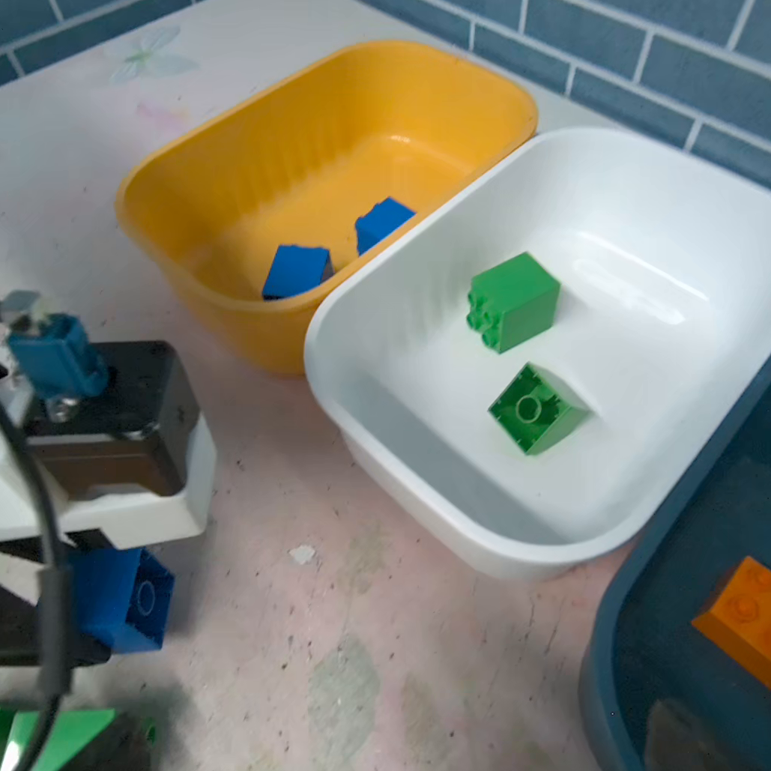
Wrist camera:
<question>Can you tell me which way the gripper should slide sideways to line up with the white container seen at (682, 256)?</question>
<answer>Right</answer>
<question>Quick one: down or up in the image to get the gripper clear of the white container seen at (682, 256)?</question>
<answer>Down</answer>
